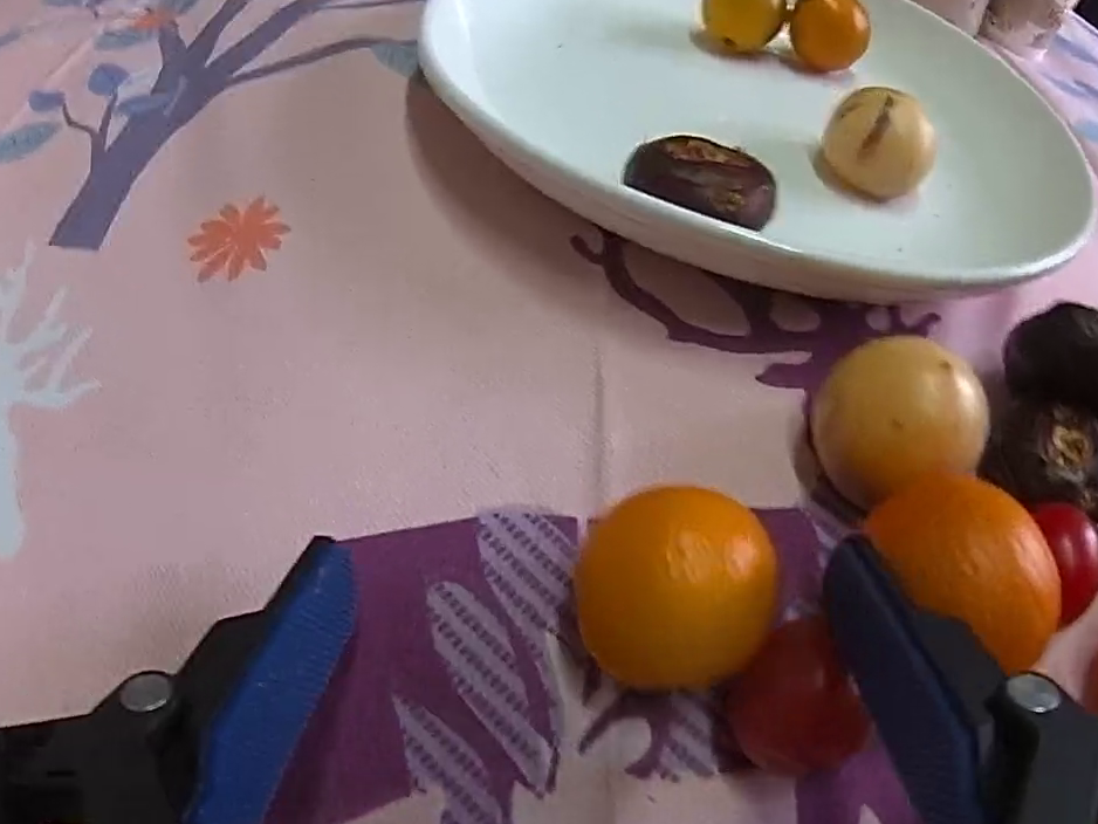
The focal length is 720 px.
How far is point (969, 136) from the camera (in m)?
0.267
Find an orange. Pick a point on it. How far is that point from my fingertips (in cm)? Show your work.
Where the fingertips would meet: pixel (585, 549), depth ≈ 13.1 cm
Orange: pixel (676, 585), depth ≈ 11.1 cm
Ahead = object depth − fingertip depth = 11.1 − 13.1 = -2.0 cm
Right of the fingertips ≈ 1.5 cm
Down from the fingertips ≈ 0.1 cm
Total distance = √(ahead² + right² + down²) = √((-2.0)² + 1.5² + 0.1²) = 2.5 cm
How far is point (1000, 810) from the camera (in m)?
0.055
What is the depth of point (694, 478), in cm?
15.8
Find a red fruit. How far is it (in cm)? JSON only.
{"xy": [790, 698], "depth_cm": 10.7}
